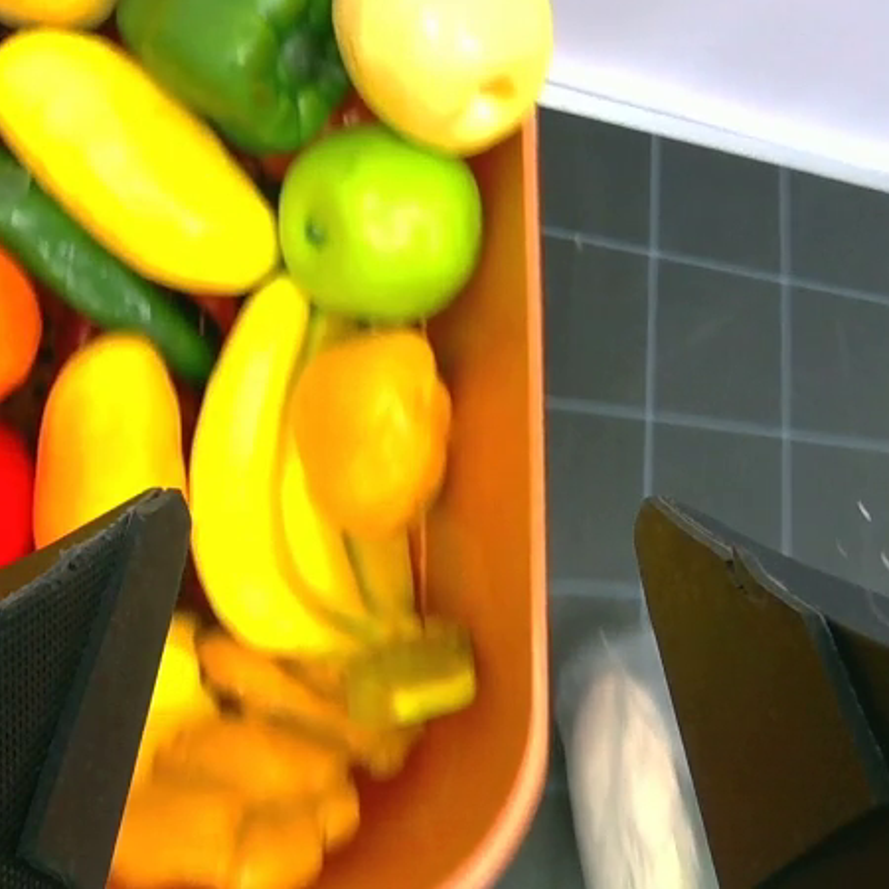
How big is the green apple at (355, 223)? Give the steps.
Actual size ≈ 7.7 cm
Edge pixels: (279, 223), (481, 223)
Size in pixels = 481 − 279 = 202 px
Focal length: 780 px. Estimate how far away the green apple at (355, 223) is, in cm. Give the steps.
Distance from the camera = focal length × actual size / size in pixels = 780 × 7.7 / 202 = 29.7 cm
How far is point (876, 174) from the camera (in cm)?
56.9
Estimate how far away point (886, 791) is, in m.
0.071
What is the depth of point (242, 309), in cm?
32.6
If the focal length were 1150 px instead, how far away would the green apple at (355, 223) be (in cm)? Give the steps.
Distance from the camera = focal length × actual size / size in pixels = 1150 × 7.7 / 202 = 43.8 cm
